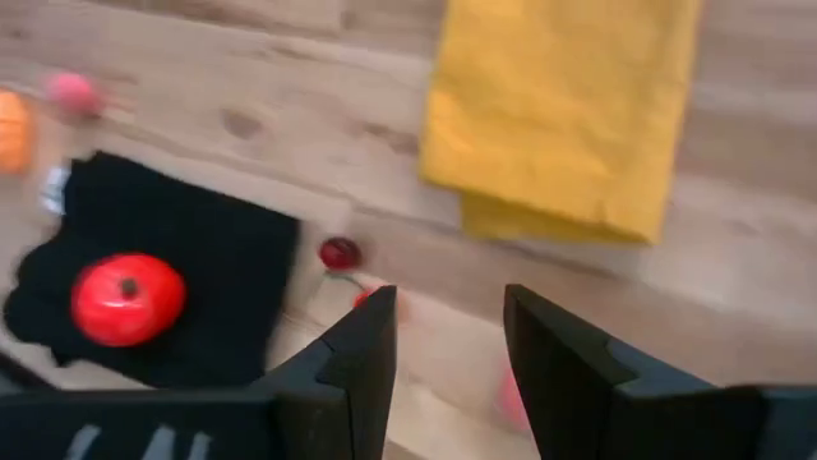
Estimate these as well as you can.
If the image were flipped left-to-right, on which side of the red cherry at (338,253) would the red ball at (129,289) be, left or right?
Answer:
Right
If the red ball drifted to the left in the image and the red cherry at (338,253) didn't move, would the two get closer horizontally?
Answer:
No
